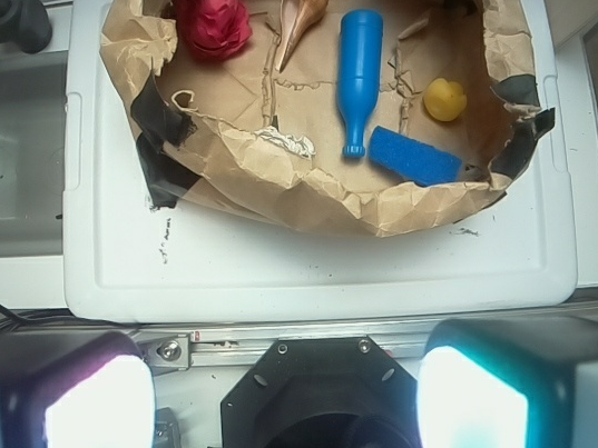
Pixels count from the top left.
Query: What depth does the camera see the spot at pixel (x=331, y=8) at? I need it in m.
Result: approx. 0.315 m
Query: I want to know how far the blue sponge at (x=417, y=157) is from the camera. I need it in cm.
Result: approx. 28.6 cm
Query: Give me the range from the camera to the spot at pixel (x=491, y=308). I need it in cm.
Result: approx. 30.4 cm
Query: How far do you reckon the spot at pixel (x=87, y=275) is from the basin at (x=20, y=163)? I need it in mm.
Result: approx. 131 mm
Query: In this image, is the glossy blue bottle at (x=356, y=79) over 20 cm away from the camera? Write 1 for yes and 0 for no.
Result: 1
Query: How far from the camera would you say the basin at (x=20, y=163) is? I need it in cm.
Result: approx. 31.3 cm
